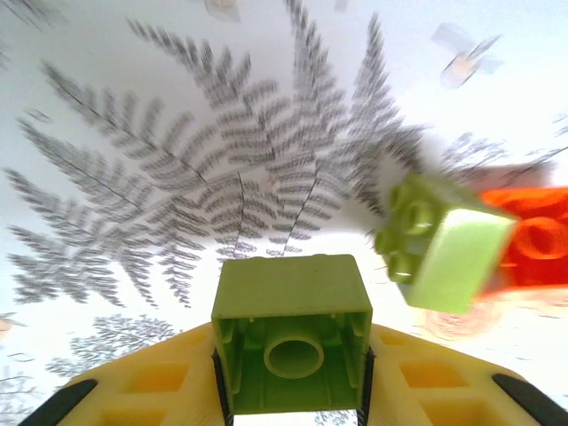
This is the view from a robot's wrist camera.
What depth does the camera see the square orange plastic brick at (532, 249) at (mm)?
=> 103 mm.
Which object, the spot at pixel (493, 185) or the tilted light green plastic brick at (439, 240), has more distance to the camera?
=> The spot at pixel (493, 185).
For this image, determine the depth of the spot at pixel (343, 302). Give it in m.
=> 0.07 m.
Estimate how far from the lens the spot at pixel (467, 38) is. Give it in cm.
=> 10 cm.
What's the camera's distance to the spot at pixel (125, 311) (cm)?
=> 13 cm.
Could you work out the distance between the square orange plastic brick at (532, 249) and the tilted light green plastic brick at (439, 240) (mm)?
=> 37 mm.
